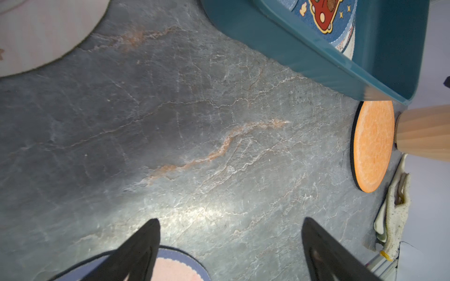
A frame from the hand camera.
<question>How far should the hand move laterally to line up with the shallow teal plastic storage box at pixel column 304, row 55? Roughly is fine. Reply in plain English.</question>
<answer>Should be 3 in right.</answer>
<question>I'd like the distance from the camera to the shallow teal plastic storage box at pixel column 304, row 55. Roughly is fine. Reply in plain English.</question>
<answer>The depth is 6 in.</answer>
